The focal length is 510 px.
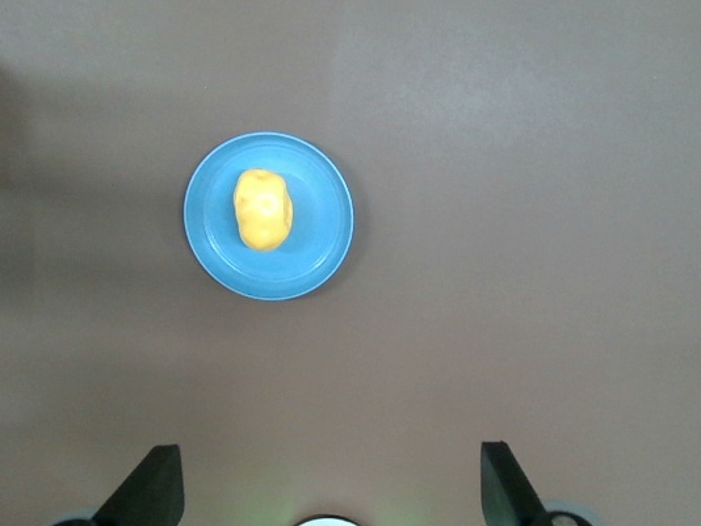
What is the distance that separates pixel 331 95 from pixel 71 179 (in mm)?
324

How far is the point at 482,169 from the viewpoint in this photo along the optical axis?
0.595 metres

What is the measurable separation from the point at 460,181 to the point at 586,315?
237 mm

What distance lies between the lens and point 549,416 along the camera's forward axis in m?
0.667

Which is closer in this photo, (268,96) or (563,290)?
(268,96)

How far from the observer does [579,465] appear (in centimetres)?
68.3

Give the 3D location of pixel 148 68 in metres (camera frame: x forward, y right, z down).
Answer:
(0.578, -0.227, -0.219)

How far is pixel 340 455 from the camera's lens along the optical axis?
0.688m

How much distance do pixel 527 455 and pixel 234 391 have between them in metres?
0.405

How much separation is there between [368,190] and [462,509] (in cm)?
46.5

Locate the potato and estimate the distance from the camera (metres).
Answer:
[261,209], 0.556 metres

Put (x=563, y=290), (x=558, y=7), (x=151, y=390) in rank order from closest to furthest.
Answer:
1. (x=558, y=7)
2. (x=563, y=290)
3. (x=151, y=390)

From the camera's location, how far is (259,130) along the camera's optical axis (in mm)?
592

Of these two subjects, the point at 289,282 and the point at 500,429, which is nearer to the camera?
the point at 289,282

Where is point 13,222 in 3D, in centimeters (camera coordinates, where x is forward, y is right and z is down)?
(62.4, -40.8, -4.9)

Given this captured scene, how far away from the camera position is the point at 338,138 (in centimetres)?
59.1

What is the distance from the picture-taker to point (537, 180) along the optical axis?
0.596 m

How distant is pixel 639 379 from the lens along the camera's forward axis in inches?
25.66
